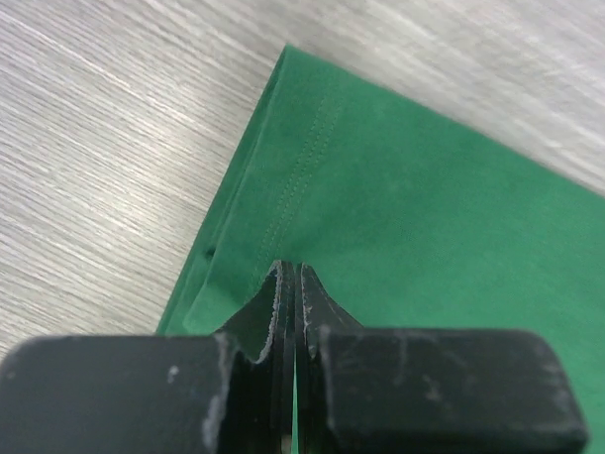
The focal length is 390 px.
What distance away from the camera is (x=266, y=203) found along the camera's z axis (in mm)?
166

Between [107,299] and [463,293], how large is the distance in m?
0.165

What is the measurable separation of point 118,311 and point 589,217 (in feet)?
0.713

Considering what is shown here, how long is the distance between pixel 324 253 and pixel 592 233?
119 mm

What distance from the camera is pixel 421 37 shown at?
0.153m

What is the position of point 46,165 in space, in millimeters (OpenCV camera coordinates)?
(-111, -27, 166)

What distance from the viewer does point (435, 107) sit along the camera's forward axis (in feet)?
0.523

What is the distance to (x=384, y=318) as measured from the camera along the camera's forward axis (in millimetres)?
179

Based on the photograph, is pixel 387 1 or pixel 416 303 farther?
pixel 416 303

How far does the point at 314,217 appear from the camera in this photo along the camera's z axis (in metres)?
0.167

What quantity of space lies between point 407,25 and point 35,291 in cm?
20.1

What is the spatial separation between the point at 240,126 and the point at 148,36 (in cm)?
5.0

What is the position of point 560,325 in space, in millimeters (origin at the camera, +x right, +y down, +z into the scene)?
(121, 46, 180)

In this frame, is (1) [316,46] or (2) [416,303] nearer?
(1) [316,46]

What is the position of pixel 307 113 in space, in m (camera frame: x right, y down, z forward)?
(0.002, -0.046, 0.157)

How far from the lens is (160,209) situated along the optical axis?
17.0 centimetres

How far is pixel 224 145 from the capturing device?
0.163m

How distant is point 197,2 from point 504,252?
0.165 m

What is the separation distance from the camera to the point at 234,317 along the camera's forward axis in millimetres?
95

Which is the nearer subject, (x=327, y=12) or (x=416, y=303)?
(x=327, y=12)

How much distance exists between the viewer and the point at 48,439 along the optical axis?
0.029 m
